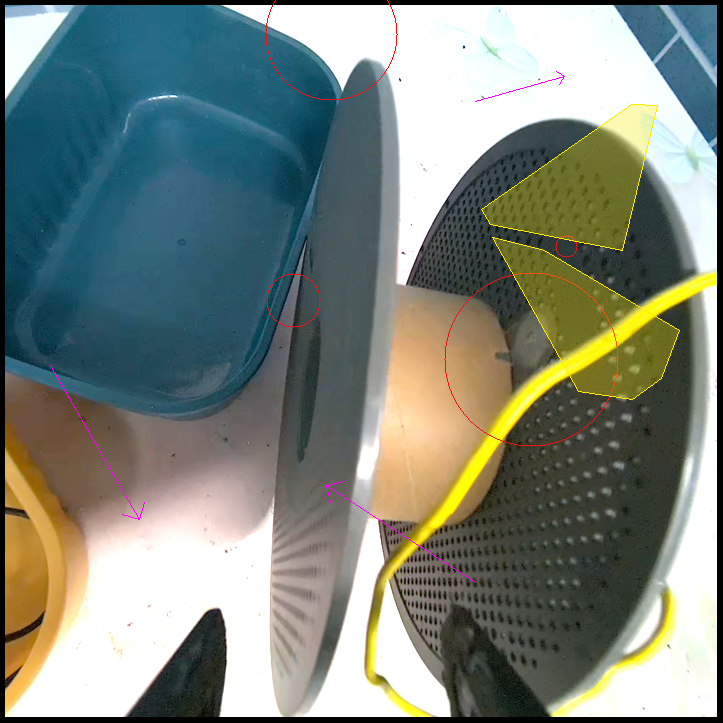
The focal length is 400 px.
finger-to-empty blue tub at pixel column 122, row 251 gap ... 260 mm
